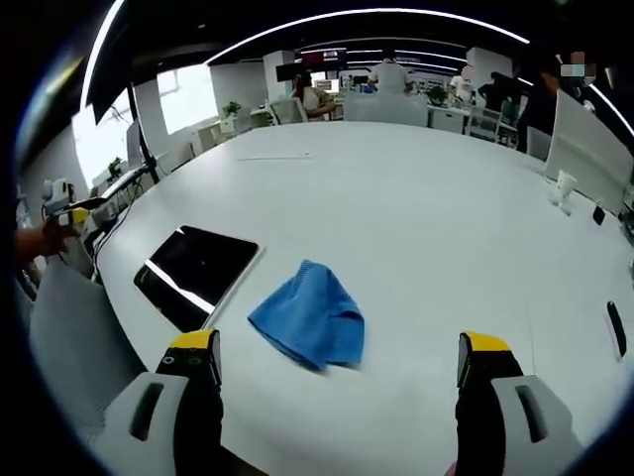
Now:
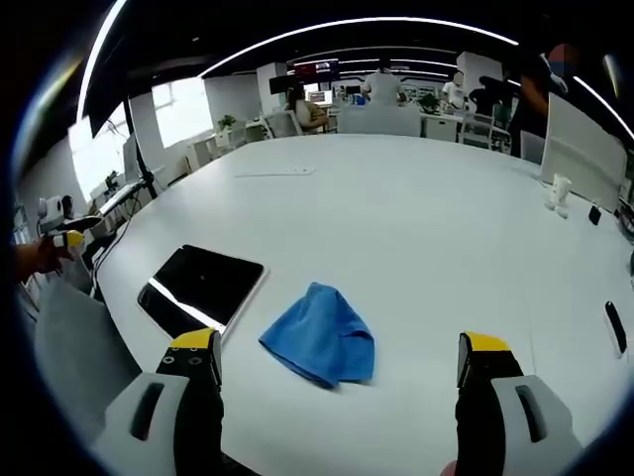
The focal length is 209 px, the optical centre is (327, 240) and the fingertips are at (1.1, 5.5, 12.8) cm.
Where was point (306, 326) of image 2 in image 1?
[296, 305]
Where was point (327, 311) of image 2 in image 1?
[317, 290]
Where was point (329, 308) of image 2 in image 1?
[320, 287]
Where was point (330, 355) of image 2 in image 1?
[318, 335]
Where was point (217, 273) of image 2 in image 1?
[212, 252]
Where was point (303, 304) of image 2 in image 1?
[294, 282]
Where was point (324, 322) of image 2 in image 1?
[314, 301]
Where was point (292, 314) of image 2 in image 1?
[283, 292]
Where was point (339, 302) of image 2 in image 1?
[330, 281]
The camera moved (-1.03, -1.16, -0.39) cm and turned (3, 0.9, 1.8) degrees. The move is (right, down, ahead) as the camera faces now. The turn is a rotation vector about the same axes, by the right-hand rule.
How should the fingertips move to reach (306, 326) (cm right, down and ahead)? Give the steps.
Same point in image 1: (296, 305)
Lens distortion: small
Corrected for the turn = (296, 305) rotated by (-3, -0.9, -1.8) degrees = (294, 318)
Shift in x = 294 - 306 = -12 px
Pixels from centre = 294 - 327 = -33 px
Depth = (focal length × move right - pixels from centre × move ahead) / shift = (209 × (-1.03) - (-33) × (-0.39)) / (-12) = (-215.27 - 12.87) / (-12) = -228.14 / (-12) = 19.0 cm
Right of the camera ≈ -2.0 cm
Down from the camera ≈ 8.3 cm
From the fingertips = (right, down, depth) - fingertips = (-2.0, 8.3, 19.0) - (1.1, 5.5, 12.8) = (-3.1, 2.8, 6.2) cm
Between the fingers? no
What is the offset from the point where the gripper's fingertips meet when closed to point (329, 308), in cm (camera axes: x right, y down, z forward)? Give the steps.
Same point in image 1: (320, 287)
Lens distortion: small
Corrected for the turn = (320, 287) rotated by (-3, -0.9, -1.8) degrees = (318, 299)
Shift in x = 318 - 329 = -11 px
Pixels from centre = 318 - 327 = -9 px
Depth = (focal length × move right - pixels from centre × move ahead) / shift = (209 × (-1.03) - (-9) × (-0.39)) / (-11) = (-215.27 - 3.51) / (-11) = -218.78 / (-11) = 19.9 cm
Right of the camera ≈ 0.2 cm
Down from the camera ≈ 6.7 cm
From the fingertips = (right, down, depth) - fingertips = (0.2, 6.7, 19.9) - (1.1, 5.5, 12.8) = (-0.9, 1.2, 7.1) cm
Between the fingers? no
